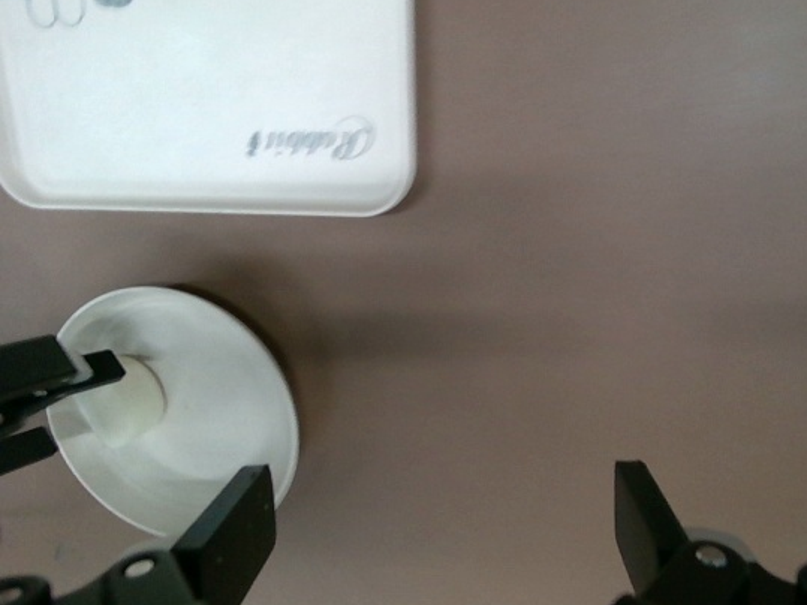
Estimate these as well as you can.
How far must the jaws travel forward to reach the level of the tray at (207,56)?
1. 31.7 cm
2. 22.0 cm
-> 2
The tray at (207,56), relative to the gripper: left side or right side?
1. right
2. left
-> 2
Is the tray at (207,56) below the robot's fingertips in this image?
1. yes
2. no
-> 2
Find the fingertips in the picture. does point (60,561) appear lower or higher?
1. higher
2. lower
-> 2
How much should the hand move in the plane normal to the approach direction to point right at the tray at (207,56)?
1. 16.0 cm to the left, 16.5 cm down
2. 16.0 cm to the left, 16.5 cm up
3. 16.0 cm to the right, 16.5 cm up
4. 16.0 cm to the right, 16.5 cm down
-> 2
